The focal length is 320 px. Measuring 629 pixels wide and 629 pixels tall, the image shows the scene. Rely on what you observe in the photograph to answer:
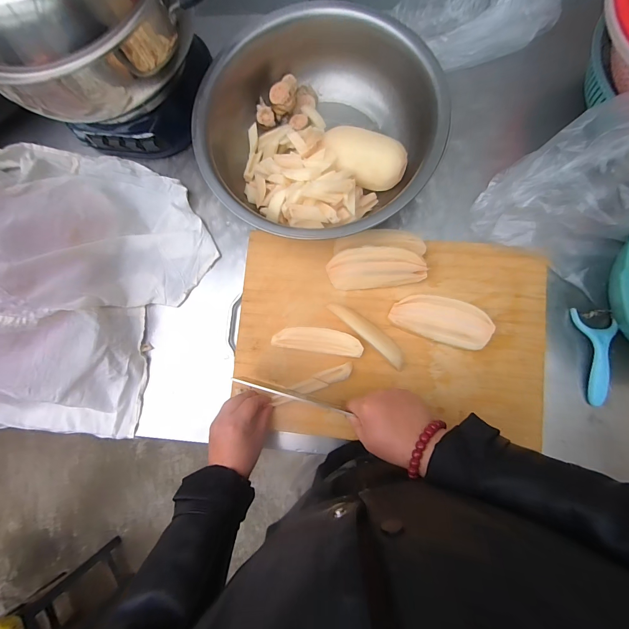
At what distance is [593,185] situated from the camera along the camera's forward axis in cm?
41.5

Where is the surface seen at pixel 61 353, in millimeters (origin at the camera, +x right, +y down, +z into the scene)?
(-386, 59, 493)

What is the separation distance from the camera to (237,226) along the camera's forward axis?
0.58 meters

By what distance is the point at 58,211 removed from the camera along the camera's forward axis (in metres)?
0.51

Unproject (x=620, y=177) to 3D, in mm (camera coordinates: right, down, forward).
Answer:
(373, -167, 394)

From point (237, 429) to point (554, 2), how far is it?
84.3cm

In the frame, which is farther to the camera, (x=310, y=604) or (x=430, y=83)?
(x=430, y=83)

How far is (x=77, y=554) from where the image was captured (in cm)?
127.5

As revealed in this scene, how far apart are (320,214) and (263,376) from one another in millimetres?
269

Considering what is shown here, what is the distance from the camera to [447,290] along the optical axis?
51.2 centimetres

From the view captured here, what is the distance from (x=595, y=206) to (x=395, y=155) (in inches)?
10.72

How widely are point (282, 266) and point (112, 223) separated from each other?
30.3 centimetres

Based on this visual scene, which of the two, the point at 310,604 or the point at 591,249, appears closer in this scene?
the point at 310,604

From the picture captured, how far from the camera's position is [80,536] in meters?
1.29

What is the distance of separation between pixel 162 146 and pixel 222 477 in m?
0.55

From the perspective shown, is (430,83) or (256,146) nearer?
(430,83)

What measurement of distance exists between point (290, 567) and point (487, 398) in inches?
15.15

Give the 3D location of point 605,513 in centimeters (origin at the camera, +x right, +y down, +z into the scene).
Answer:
(22.1, 15.1, 24.6)

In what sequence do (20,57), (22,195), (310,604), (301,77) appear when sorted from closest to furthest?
(310,604)
(20,57)
(22,195)
(301,77)

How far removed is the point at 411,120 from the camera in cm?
50.6

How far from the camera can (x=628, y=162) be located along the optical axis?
15.25 inches

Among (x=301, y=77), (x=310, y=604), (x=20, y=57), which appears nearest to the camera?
(x=310, y=604)

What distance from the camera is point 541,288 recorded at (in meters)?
0.49
